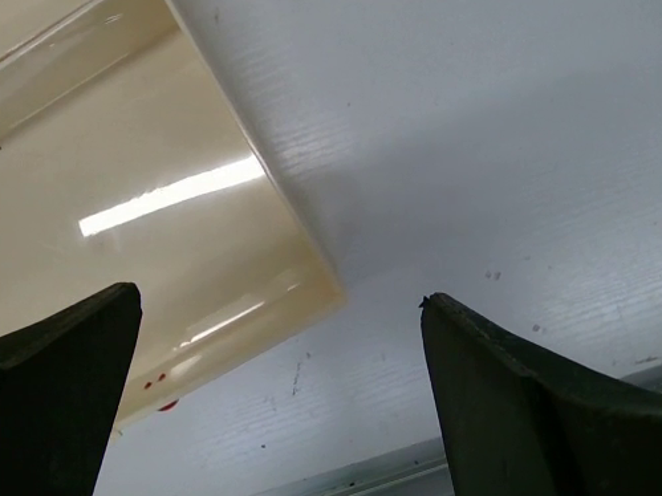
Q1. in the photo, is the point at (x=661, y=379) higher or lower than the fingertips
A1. In the photo, the point at (x=661, y=379) appears lower than the fingertips.

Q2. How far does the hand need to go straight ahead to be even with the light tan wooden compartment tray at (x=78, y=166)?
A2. Around 13.5 cm to go.

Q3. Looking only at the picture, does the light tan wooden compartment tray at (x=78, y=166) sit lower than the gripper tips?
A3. No.

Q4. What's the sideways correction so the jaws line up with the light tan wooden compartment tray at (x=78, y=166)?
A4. Should be 11.9 cm to the left.

